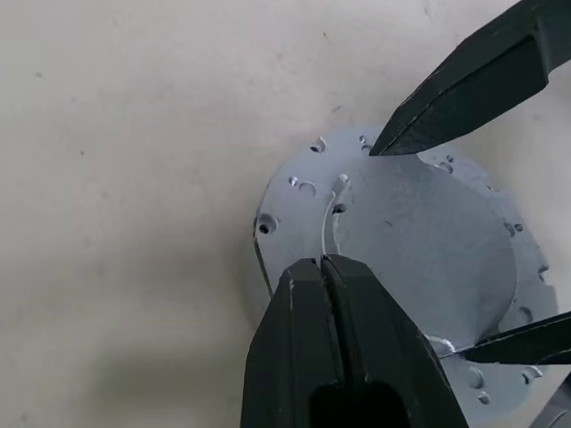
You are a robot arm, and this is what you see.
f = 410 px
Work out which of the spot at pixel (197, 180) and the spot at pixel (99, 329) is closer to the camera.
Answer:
Of the spot at pixel (197, 180) and the spot at pixel (99, 329), the camera is closer to the spot at pixel (99, 329).
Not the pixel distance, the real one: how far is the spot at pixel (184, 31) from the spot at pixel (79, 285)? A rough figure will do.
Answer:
A string stretched from the spot at pixel (184, 31) to the spot at pixel (79, 285) would measure 12 cm.
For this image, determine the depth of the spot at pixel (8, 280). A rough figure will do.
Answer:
The scene depth at the spot at pixel (8, 280) is 12 cm.
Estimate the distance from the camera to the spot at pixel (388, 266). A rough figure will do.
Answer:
In camera coordinates, the spot at pixel (388, 266) has a depth of 11 cm.
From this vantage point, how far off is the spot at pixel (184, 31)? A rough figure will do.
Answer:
From the lens, the spot at pixel (184, 31) is about 18 cm away.
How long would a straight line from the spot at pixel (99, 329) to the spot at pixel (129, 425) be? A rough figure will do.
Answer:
The 3D distance between the spot at pixel (99, 329) and the spot at pixel (129, 425) comes to 3 cm.
